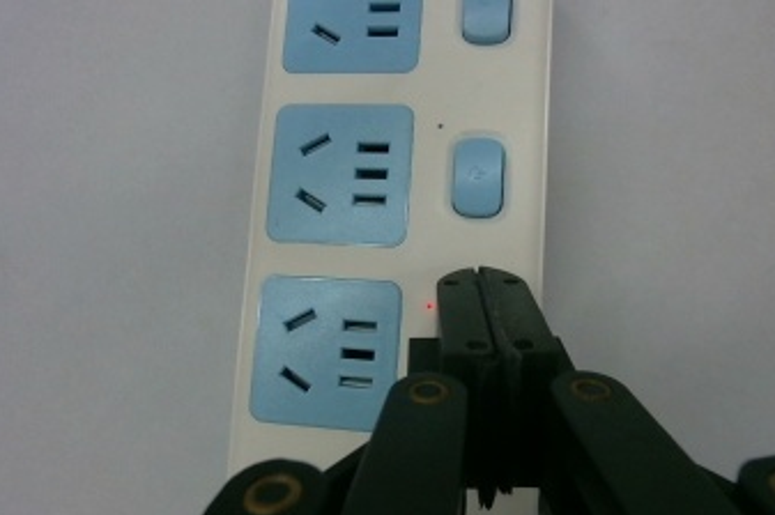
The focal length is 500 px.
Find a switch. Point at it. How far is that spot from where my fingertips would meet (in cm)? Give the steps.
Where the fingertips would meet: pixel (479, 309), depth ≈ 11.4 cm
Switch: pixel (479, 152), depth ≈ 11.5 cm
Forward = object depth - fingertip depth = 11.5 - 11.4 = 0.1 cm
Right of the fingertips ≈ 0.0 cm
Down from the fingertips ≈ -3.6 cm
Total distance = sqrt(forward^2 + right^2 + down^2) = sqrt(0.1^2 + 0.0^2 + (-3.6)^2) = 3.6 cm
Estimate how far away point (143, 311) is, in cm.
15.5
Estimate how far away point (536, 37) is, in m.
0.118
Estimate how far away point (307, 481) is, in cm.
5.9
